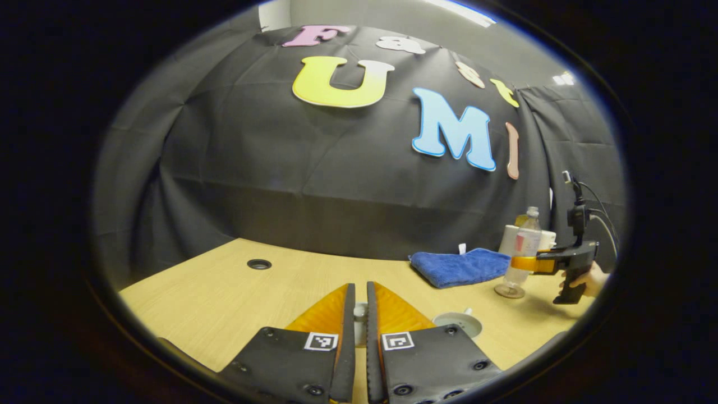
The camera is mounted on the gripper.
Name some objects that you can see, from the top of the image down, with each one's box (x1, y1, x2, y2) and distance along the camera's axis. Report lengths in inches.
yellow letter: [292, 56, 394, 108]; 17.9 in
blue letter: [412, 88, 496, 171]; 21.1 in
blue towel: [409, 248, 510, 288]; 17.2 in

